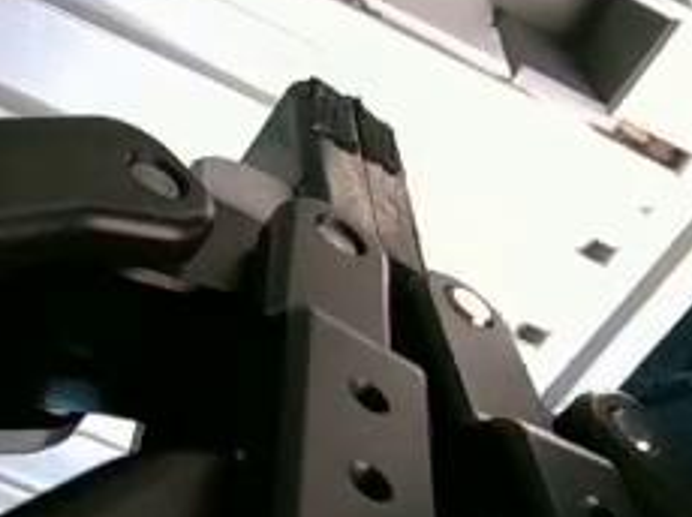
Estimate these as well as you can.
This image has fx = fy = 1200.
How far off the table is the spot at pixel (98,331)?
25.6 cm

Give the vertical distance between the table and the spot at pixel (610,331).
0.0 cm

